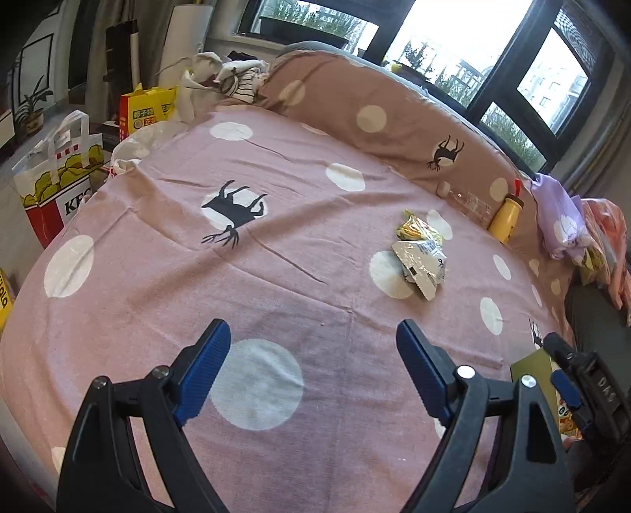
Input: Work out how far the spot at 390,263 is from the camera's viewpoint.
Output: I'd estimate 0.291 m.
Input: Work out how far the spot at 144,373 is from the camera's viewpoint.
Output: I'd estimate 0.122 m.
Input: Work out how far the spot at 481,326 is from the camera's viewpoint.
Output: I'd estimate 0.285 m.
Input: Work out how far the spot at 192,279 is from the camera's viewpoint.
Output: I'd estimate 0.181 m.
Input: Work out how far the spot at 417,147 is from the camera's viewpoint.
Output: I'd estimate 0.504 m.
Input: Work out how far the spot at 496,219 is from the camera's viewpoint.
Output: I'd estimate 0.530 m.
